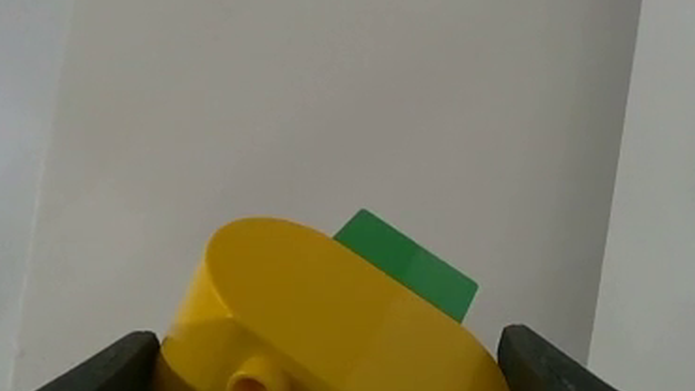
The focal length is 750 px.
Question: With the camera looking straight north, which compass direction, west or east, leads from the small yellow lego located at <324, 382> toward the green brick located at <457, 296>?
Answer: east

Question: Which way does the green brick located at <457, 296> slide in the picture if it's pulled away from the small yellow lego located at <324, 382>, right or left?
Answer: right

